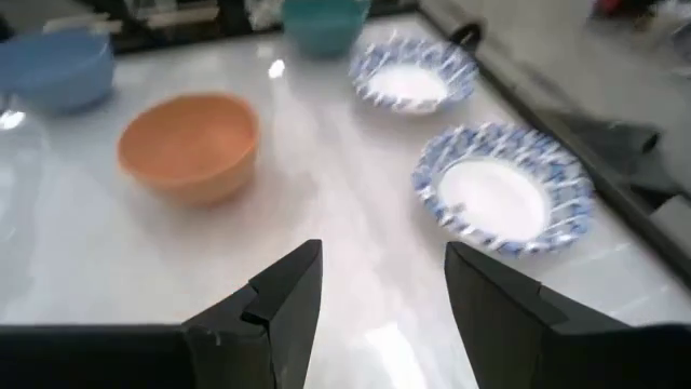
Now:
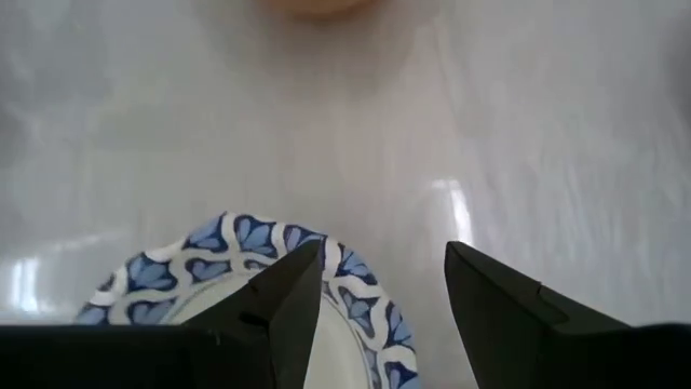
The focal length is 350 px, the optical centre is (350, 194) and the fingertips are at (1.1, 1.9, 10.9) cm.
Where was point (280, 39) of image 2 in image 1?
[179, 219]
